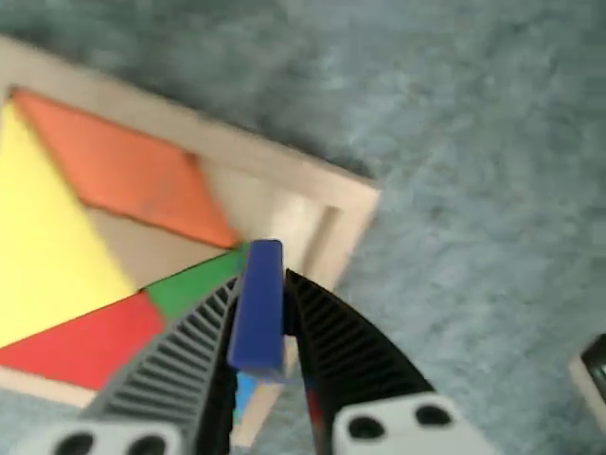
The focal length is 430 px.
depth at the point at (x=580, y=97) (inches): 4.4
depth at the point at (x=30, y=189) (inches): 4.8
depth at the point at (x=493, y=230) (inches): 5.2
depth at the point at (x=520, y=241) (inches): 5.3
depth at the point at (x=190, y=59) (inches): 4.2
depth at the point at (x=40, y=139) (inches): 4.5
